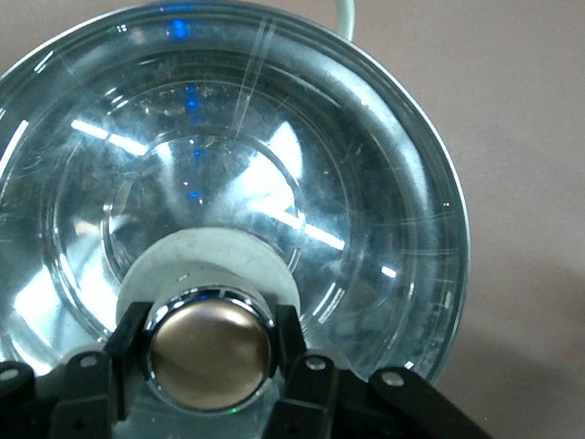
In image terms, the vertical direction the tan knob must move to reach the lid is up.
toward the tan knob, the camera-relative depth direction for the lid: closer
